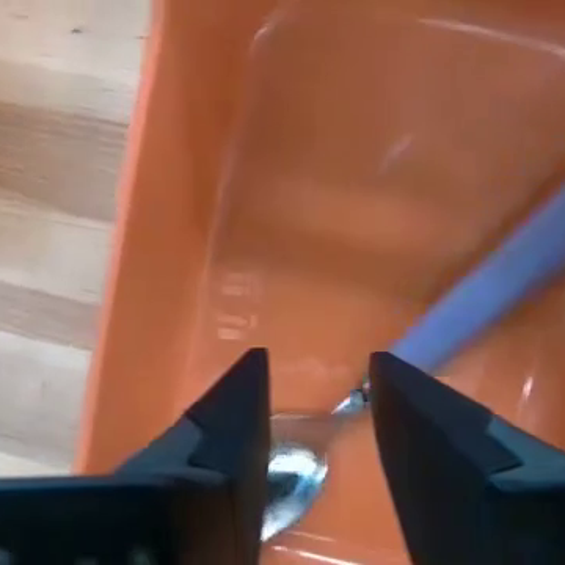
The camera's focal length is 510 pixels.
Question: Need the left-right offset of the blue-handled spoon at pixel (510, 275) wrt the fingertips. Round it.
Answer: Taken left-right from the claw, the blue-handled spoon at pixel (510, 275) is located 0.06 m to the right.

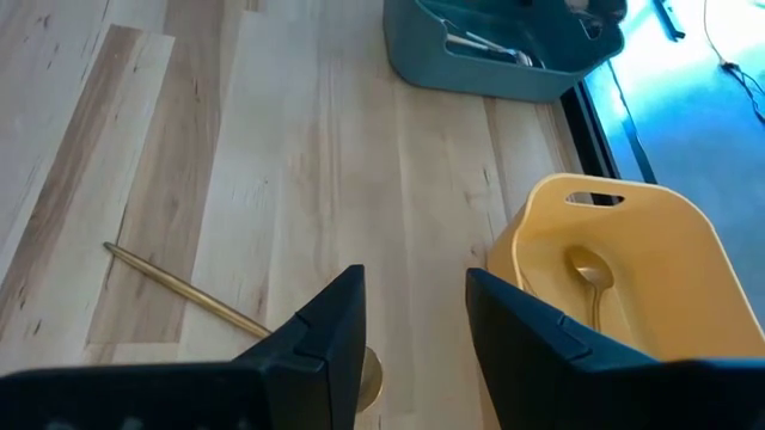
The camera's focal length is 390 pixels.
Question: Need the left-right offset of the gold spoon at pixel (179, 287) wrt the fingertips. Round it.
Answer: Taken left-right from the claw, the gold spoon at pixel (179, 287) is located 0.13 m to the left.

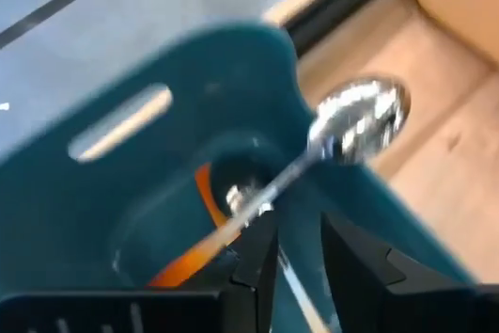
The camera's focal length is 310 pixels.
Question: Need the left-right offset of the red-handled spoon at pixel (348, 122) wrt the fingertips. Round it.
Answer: Taken left-right from the claw, the red-handled spoon at pixel (348, 122) is located 0.02 m to the right.

